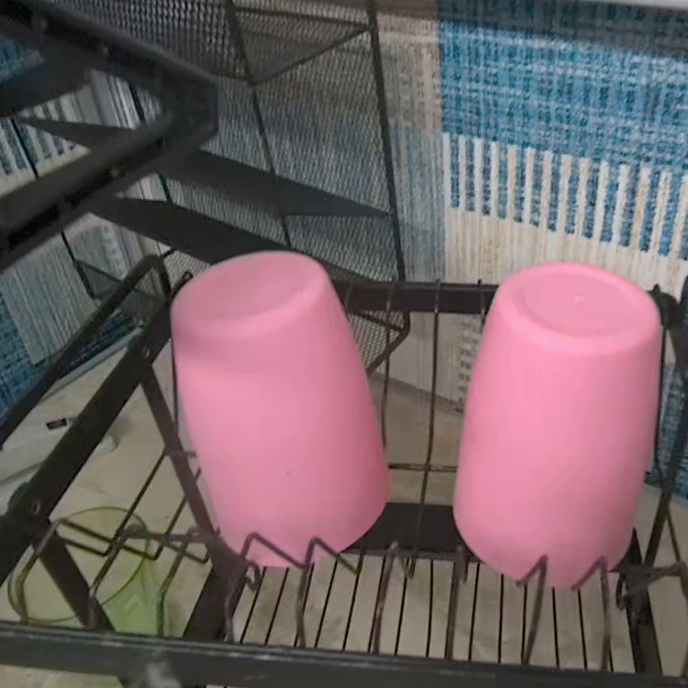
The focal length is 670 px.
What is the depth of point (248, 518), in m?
0.27
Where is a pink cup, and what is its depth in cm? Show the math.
Location: (562, 391)
Opposite edges: (533, 568), (586, 265)
Span in pixels = √((586 − 533)² + (568 − 265)²) = 308 px
True span ≈ 11.4 cm
Distance from the camera = focal length × true span / span in pixels = 670 × 11.4 / 308 = 24.8 cm
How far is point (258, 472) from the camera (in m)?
0.26
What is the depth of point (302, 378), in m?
0.25
